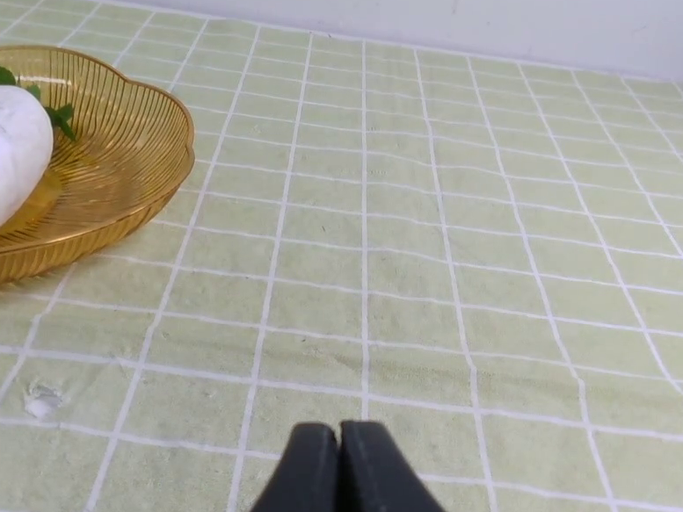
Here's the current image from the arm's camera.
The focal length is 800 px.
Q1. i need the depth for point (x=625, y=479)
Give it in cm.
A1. 33.1 centimeters

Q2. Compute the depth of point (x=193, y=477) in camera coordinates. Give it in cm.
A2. 29.8 centimeters

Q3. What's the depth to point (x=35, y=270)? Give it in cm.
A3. 36.1 centimeters

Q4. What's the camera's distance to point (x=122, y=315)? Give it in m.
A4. 0.370 meters

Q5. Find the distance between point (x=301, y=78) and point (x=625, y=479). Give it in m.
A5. 0.436 meters

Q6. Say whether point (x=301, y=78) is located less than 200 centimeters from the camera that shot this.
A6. yes

